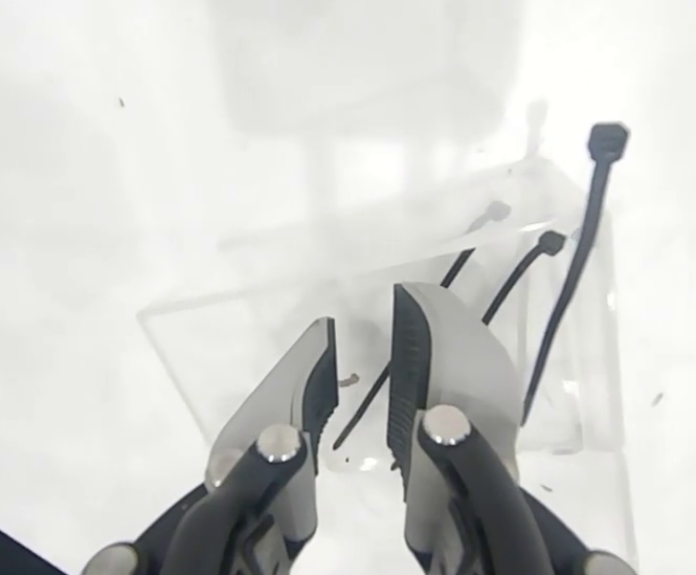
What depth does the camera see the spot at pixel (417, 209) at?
121 mm.
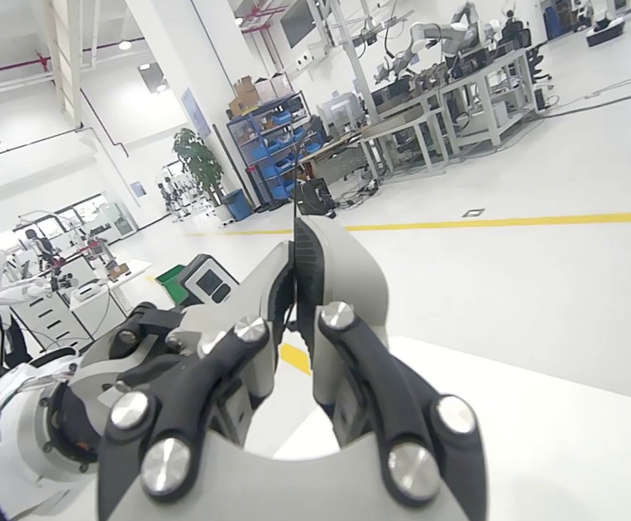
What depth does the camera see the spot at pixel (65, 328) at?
2859 mm.
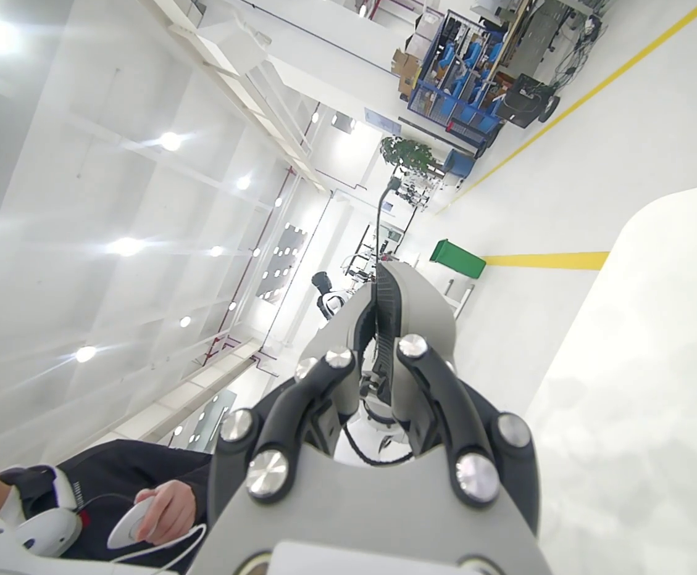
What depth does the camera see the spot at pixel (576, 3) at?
2347 mm.
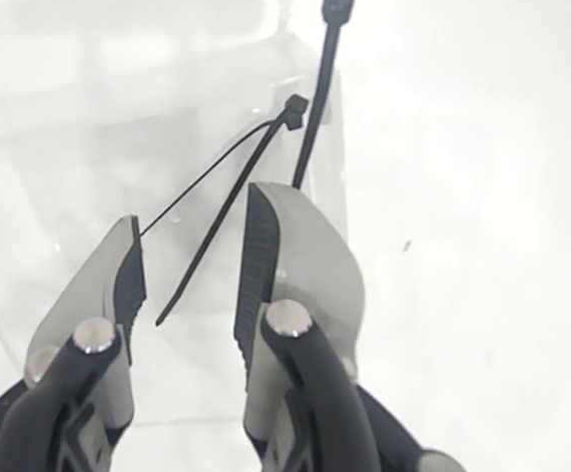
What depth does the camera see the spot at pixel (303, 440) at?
74 mm.
